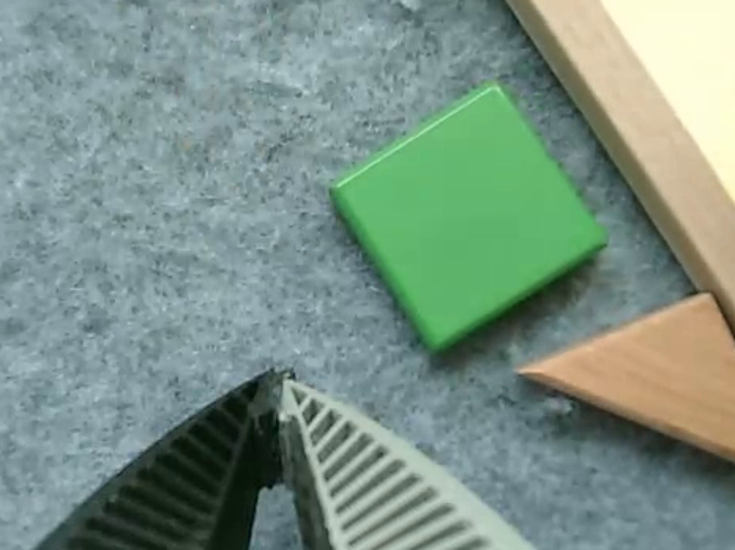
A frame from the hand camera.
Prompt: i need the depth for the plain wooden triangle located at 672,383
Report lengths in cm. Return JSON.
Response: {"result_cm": 12.1}

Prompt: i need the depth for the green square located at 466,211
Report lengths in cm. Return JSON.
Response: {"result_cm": 12.4}

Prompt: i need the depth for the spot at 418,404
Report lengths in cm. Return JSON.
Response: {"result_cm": 13.1}

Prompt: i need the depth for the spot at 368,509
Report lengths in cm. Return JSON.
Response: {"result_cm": 9.1}

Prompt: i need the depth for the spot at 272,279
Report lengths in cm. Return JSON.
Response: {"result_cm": 13.3}

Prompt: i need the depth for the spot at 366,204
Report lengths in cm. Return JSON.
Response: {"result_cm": 12.4}

